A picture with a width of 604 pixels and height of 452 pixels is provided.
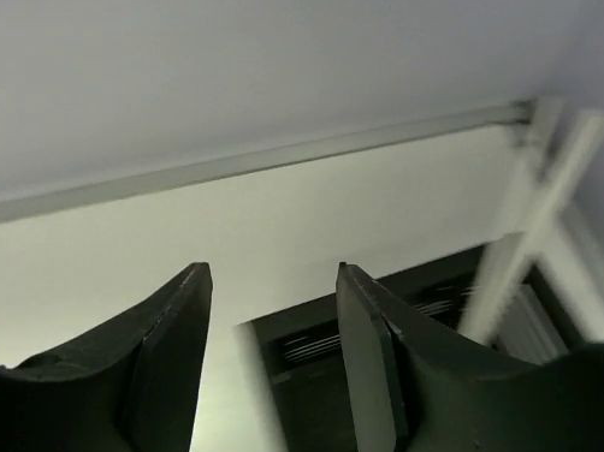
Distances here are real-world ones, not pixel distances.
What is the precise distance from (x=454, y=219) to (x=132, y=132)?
326 mm

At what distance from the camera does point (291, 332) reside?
0.29 meters

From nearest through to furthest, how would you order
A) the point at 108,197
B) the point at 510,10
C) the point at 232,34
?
the point at 232,34, the point at 510,10, the point at 108,197

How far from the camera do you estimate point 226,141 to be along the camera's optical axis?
0.50 m

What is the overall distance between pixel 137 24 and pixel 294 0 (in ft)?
0.41

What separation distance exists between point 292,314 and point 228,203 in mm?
213

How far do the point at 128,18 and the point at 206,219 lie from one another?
0.656ft

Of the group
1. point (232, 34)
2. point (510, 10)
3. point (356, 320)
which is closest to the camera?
point (356, 320)

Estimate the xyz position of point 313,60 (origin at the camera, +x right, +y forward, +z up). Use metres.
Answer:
(0.010, 0.423, 0.149)

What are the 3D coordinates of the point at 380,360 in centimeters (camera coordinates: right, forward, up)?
(1.4, 8.7, -2.4)

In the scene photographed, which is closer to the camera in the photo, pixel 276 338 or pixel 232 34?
pixel 276 338

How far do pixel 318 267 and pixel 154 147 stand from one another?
0.698ft

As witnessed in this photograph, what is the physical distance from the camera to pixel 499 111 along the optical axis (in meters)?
0.54

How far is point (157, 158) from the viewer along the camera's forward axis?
1.653ft

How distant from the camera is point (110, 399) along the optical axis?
0.06m

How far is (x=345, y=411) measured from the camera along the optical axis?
11.37 inches

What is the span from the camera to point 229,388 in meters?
0.40

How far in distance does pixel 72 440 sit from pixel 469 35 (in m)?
0.46

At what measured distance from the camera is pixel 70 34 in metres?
0.35

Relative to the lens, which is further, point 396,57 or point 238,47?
point 396,57

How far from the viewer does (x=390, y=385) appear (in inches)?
3.20

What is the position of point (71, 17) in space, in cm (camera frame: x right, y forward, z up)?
(-17.2, 33.5, 15.6)
